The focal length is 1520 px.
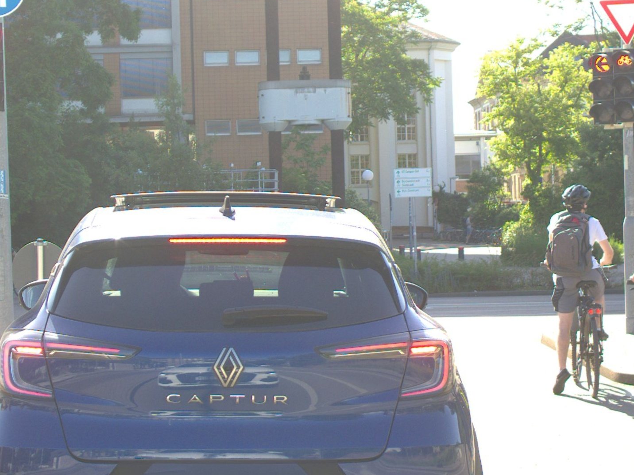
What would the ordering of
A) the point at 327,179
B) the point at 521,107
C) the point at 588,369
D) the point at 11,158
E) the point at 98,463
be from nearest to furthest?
1. the point at 98,463
2. the point at 588,369
3. the point at 11,158
4. the point at 327,179
5. the point at 521,107

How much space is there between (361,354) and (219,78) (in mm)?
75098

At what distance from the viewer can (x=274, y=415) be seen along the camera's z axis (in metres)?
4.89

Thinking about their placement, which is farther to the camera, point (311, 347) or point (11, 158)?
point (11, 158)

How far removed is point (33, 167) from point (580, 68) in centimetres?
3529

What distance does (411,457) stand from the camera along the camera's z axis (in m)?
4.91

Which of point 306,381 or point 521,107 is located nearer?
point 306,381

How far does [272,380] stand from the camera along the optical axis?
4.86m

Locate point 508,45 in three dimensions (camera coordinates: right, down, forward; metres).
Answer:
(9.81, -9.81, 78.14)

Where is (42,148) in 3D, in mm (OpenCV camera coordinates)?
(-9481, -3048, 52269)

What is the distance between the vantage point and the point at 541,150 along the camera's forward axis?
77.0 meters

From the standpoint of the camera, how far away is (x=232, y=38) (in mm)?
79384

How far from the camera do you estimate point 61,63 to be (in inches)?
2131

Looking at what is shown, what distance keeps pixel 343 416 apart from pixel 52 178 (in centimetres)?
4900

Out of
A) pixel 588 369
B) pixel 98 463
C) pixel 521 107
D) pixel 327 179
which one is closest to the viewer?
pixel 98 463

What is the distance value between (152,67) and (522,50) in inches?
762

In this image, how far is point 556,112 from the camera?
250 ft

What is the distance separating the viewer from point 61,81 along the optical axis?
2111 inches

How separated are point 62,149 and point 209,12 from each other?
2680 centimetres

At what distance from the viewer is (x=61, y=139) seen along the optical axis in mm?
52652

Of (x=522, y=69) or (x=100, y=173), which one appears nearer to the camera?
(x=100, y=173)

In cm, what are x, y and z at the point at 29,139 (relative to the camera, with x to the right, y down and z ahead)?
(-993, -336, 5220)

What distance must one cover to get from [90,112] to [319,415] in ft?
196
